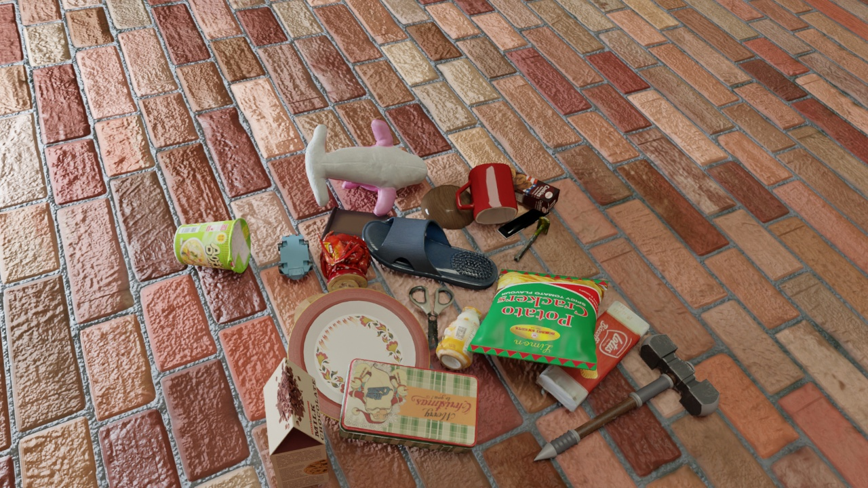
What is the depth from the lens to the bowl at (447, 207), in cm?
125.5
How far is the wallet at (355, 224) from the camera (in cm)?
120.0
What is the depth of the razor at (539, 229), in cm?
121.1
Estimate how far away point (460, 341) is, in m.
1.004
